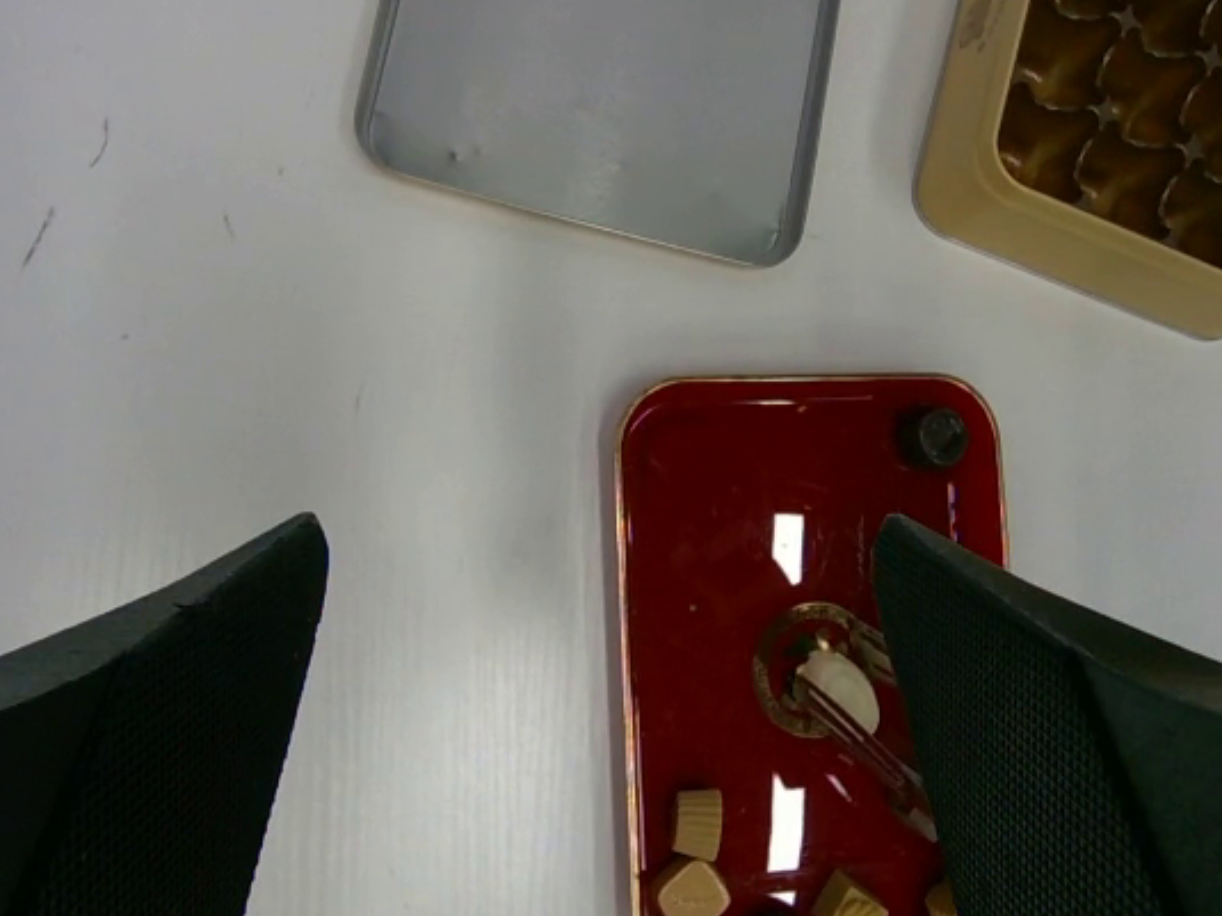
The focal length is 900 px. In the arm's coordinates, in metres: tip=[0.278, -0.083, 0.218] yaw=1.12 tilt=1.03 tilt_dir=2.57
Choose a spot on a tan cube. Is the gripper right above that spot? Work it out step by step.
Tan cube: at (848, 910)
Spot straight below the gripper: (491, 555)
Error right in the picture ≈ 0.140 m
Error up in the picture ≈ -0.137 m
Picture right, in the arm's axes = (cos(yaw), sin(yaw)) = (cos(1.12), sin(1.12)) = (0.436, 0.900)
Picture up, in the arm's axes = (-sin(yaw), cos(yaw)) = (-0.900, 0.436)
Move = error right · picture right + error up · picture up = 0.140 · (0.436, 0.900) + (-0.137) · (-0.900, 0.436) = (0.184, 0.066) m
Goal = tip + move = (0.278, -0.083) + (0.184, 0.066) = (0.462, -0.017) m
Length of the move = √(0.184² + 0.066²) = 0.195 m
Lined up (within 0.02 m)? 0.195 ≥ 0.02, so no
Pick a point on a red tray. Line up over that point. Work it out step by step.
Red tray: at (757, 483)
Spot straight below the gripper: (491, 555)
Error right in the picture ≈ 0.108 m
Error up in the picture ≈ 0.030 m
Picture right, in the arm's axes = (cos(yaw), sin(yaw)) = (cos(1.12), sin(1.12)) = (0.436, 0.900)
Picture up, in the arm's axes = (-sin(yaw), cos(yaw)) = (-0.900, 0.436)
Move = error right · picture right + error up · picture up = 0.108 · (0.436, 0.900) + 0.030 · (-0.900, 0.436) = (0.020, 0.110) m
Goal = tip + move = (0.278, -0.083) + (0.020, 0.110) = (0.298, 0.027) m
Length of the move = √(0.020² + 0.110²) = 0.112 m
Already lined up (within 0.02 m)? 0.112 ≥ 0.02, so no
